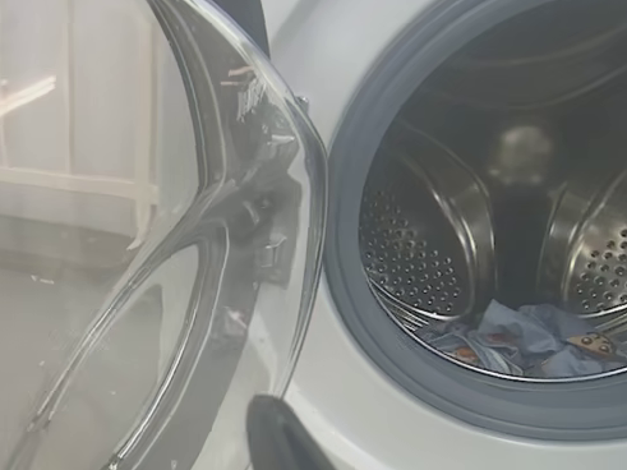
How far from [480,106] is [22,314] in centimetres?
68.8

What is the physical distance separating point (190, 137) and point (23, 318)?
0.446ft

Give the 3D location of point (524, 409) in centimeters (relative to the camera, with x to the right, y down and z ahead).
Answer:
(16.0, 13.7, 52.8)

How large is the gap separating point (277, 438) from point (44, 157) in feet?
0.632

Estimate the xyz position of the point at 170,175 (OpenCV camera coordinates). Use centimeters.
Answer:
(-7.1, -3.1, 31.8)

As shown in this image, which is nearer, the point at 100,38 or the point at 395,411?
the point at 100,38

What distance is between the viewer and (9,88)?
0.220 metres

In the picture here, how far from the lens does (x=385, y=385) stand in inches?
21.28

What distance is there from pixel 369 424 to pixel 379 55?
29.0 centimetres

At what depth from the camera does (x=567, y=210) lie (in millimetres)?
843

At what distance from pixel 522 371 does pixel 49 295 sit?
1.786 feet

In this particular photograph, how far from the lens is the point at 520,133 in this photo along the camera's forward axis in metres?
0.830

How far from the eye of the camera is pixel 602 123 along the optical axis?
2.691ft

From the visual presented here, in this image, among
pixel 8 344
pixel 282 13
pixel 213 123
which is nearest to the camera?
pixel 8 344

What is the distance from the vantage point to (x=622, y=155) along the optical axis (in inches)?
32.60

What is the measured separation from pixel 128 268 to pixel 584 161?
66.4 cm

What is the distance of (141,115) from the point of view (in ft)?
0.953

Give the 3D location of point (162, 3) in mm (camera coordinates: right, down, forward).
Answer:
(-67, -103, 291)

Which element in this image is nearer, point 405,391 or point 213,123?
point 213,123

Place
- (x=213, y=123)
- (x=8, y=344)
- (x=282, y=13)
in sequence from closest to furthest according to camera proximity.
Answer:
(x=8, y=344), (x=213, y=123), (x=282, y=13)

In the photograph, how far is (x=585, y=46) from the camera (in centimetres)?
80.4

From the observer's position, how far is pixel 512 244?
0.859 meters
